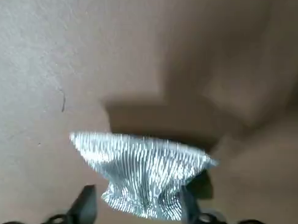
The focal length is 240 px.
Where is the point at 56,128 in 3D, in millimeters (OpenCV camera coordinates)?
(-71, 13, 185)

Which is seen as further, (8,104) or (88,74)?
(8,104)

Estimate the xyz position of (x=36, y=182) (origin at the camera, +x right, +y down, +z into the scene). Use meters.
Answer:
(-0.118, 0.074, 0.250)

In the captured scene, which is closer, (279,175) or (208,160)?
(208,160)

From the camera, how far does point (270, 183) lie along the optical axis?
0.19m

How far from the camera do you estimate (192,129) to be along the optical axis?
16.3 centimetres

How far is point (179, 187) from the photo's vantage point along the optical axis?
0.500 ft

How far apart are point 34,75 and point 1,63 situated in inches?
0.82

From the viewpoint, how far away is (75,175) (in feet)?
0.75

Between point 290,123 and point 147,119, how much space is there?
0.298 ft

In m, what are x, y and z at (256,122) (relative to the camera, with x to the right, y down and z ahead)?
(0.068, 0.007, 0.150)

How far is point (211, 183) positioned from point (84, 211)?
0.396 ft

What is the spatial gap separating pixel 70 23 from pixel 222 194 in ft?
0.60

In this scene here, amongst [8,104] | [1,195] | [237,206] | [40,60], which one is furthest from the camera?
[1,195]

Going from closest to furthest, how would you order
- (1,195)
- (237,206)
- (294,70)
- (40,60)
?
1. (294,70)
2. (40,60)
3. (237,206)
4. (1,195)

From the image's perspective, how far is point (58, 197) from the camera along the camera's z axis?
0.27m

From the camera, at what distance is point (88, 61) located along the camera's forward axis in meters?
0.14

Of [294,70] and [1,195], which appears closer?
[294,70]

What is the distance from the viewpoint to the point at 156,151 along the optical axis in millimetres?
139

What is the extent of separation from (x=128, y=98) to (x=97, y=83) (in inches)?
0.83

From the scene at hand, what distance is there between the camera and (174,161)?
141 millimetres

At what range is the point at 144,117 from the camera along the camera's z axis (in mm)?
162

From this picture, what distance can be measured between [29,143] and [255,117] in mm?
180
